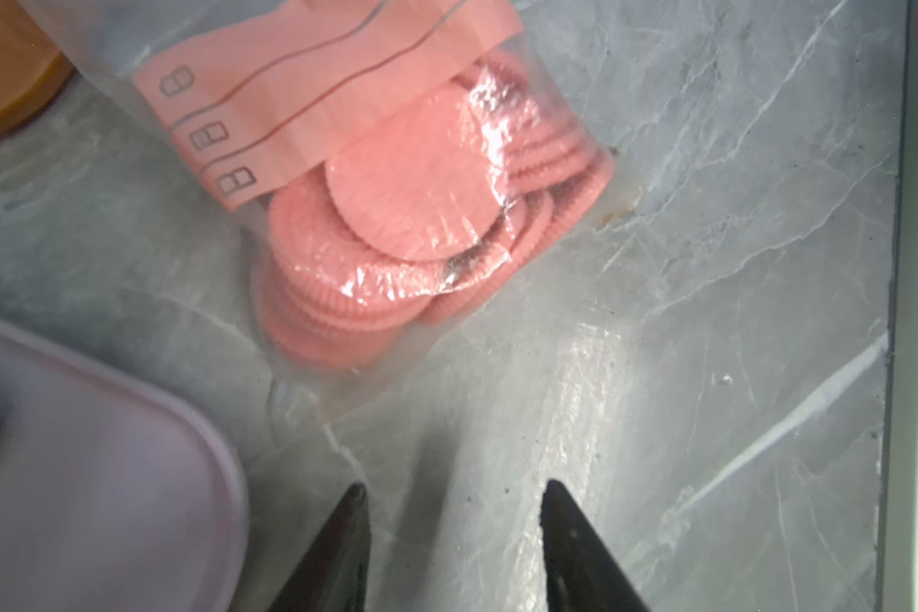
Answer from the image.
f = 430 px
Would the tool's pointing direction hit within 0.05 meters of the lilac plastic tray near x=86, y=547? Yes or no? No
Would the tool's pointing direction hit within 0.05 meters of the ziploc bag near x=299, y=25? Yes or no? No
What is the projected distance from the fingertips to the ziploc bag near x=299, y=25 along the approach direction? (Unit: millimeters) 49
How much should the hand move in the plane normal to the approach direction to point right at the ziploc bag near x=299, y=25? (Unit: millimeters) left 37; up 89
